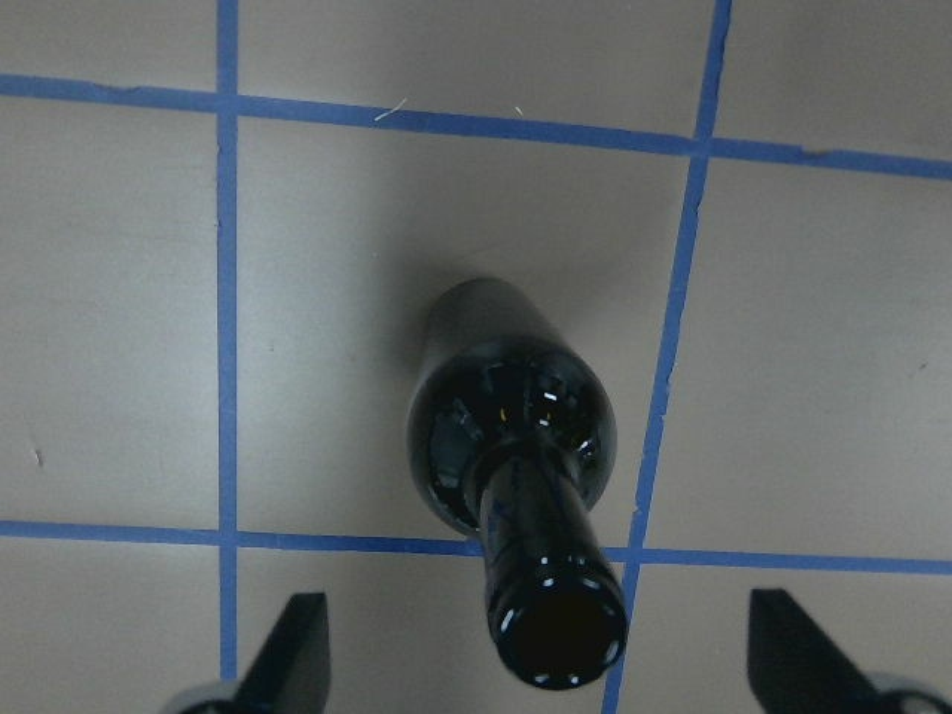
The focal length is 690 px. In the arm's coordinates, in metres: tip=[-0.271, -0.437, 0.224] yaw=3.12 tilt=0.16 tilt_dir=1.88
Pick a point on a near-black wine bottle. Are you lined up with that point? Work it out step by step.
Near-black wine bottle: at (510, 435)
Going straight down, the gripper lands at: (533, 606)
Gap right in the image ≈ 0.000 m
Gap up in the image ≈ 0.022 m
Image right, in the arm's axes = (cos(yaw), sin(yaw)) = (cos(3.12), sin(3.12)) = (-1.000, 0.022)
Image up, in the arm's axes = (-sin(yaw), cos(yaw)) = (-0.022, -1.000)
Move = gap right × image right + gap up × image up = 0.000 × (-1.000, 0.022) + 0.022 × (-0.022, -1.000) = (0.000, -0.022) m
New position = tip + move = (-0.271, -0.437) + (0.000, -0.022) = (-0.271, -0.459) m
Distance to move = √(0.000² + (-0.022)²) = 0.022 m
Lined up (within 0.02 m)? 0.022 ≥ 0.02, so no
